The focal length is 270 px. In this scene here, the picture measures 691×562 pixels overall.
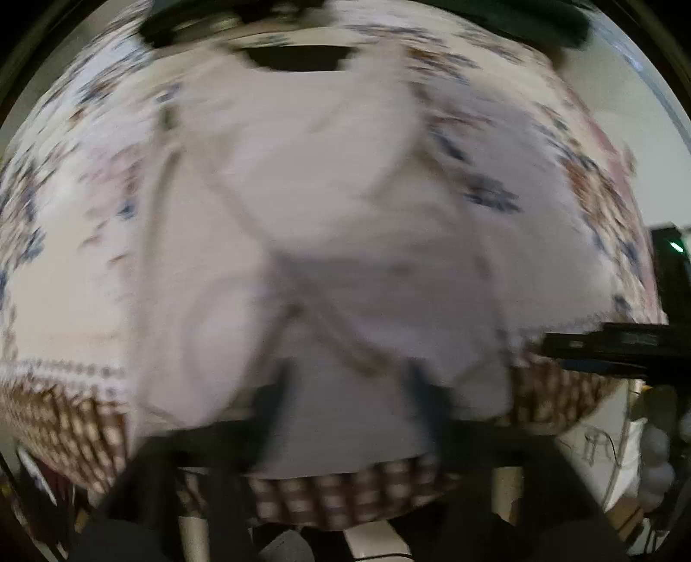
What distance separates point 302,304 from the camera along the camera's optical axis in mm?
166

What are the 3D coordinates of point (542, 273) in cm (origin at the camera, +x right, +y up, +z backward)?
(19.2, 2.1, -21.3)

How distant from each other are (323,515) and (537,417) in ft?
0.672

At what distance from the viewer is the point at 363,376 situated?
0.164 metres

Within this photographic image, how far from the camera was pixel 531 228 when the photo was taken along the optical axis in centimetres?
22.0

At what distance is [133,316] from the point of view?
145mm

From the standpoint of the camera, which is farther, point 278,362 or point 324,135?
point 324,135

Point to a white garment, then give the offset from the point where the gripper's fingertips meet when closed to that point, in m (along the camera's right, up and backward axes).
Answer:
(345, 215), offset (-0.002, 0.090, -0.051)

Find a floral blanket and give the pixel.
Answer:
[64, 259]

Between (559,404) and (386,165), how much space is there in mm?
282

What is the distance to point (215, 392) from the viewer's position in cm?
14.8

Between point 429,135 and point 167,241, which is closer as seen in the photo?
point 167,241

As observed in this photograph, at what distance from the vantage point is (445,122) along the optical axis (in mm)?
225

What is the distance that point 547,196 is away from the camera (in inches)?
9.59

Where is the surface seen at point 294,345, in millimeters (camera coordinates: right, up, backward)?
(-34, -31, -161)

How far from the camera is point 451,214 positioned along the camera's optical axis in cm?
19.8

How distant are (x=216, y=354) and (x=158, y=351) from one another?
0.046 meters

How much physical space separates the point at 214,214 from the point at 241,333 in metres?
0.087
